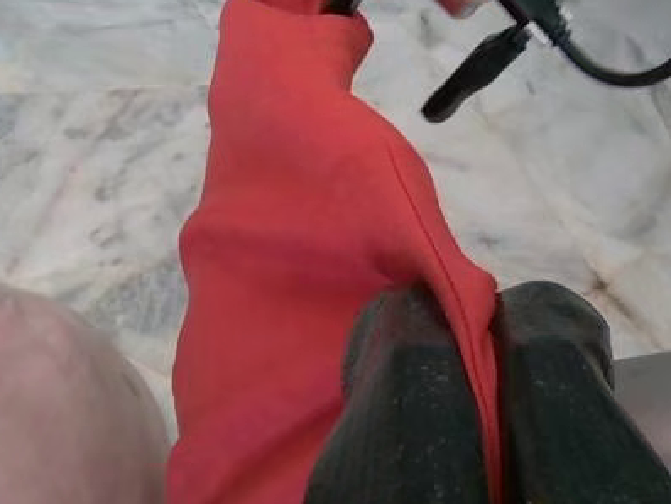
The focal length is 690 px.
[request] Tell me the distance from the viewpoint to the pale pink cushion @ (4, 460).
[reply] 537 mm
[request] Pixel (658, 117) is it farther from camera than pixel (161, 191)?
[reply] Yes
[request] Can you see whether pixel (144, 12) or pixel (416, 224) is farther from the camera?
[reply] Pixel (144, 12)
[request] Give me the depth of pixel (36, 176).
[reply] 973 mm
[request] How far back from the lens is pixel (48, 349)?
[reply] 613 mm
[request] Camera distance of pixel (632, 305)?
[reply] 1140 mm
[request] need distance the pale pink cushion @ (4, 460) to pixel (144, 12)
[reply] 853 mm
